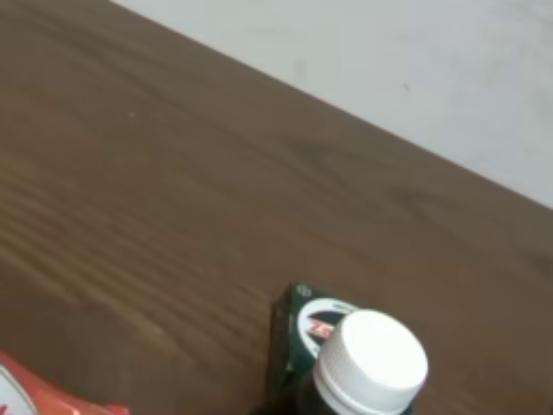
Operator: Is the white cap small enough across to fit a 0.014m opening? (yes/no)
Robot: No
Operator: Give me the depth of the white cap.
Robot: 0.204m
